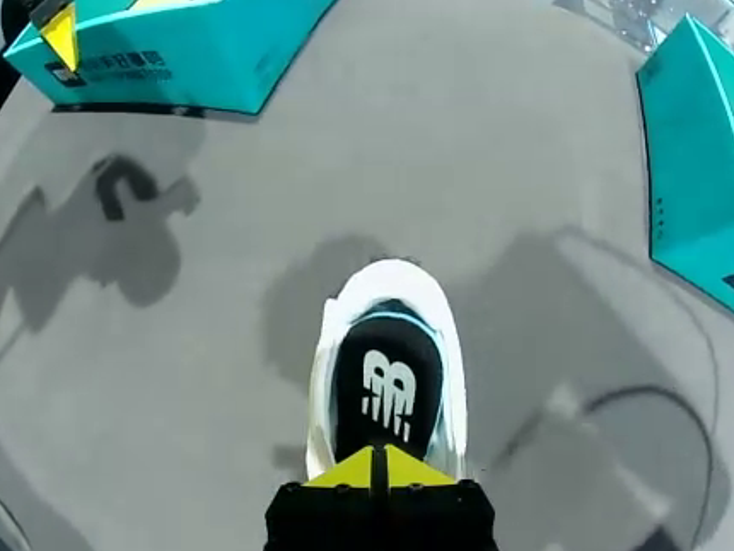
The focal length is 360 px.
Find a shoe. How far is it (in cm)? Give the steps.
Location: (390, 386)
Opposite edges: (313, 369), (461, 369)
Size in pixels = 461 - 313 = 148 px
Real size: about 7.6 cm
Depth = focal length * real size / size in pixels = 360 * 7.6 / 148 = 18.5 cm
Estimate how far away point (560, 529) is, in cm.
25.9
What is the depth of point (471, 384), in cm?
27.1
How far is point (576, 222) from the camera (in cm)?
29.0
